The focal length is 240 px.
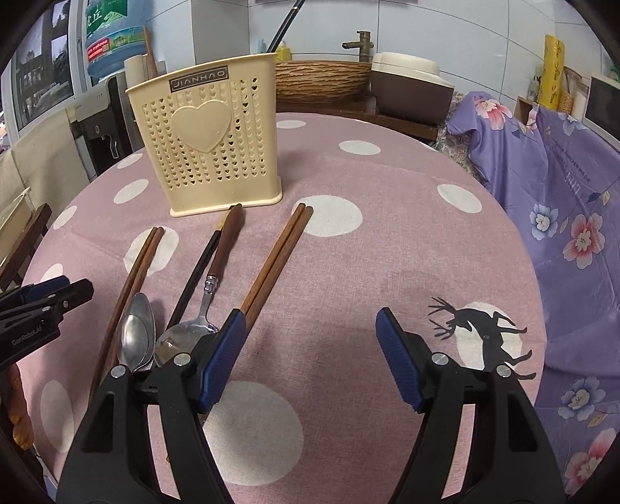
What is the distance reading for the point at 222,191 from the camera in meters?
0.231

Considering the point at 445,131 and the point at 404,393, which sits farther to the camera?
the point at 445,131

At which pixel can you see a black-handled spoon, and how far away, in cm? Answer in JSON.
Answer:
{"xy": [135, 333], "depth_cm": 12.6}

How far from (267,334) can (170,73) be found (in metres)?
0.221

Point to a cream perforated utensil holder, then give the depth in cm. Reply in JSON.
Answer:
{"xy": [211, 143], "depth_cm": 19.0}

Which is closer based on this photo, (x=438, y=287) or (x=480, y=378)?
(x=480, y=378)

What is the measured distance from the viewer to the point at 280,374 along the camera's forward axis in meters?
0.130

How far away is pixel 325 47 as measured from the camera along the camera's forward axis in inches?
29.82

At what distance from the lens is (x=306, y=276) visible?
0.601 feet

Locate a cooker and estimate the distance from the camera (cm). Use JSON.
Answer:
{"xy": [410, 85], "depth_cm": 44.1}

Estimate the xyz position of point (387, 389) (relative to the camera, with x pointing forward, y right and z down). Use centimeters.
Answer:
(12.2, 4.6, 8.4)

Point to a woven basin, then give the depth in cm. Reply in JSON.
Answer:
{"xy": [321, 77], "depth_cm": 54.6}

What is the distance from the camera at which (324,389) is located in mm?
124

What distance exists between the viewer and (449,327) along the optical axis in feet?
0.483

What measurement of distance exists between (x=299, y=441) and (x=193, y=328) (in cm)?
9.9

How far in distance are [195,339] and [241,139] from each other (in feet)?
0.559

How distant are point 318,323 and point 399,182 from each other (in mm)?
221

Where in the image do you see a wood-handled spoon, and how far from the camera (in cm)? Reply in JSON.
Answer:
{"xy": [217, 271], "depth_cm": 17.9}

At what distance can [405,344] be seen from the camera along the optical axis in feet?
0.274

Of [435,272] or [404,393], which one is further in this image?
[435,272]

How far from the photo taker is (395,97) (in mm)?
490

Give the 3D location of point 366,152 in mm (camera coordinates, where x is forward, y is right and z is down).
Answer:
(354, 90, -158)
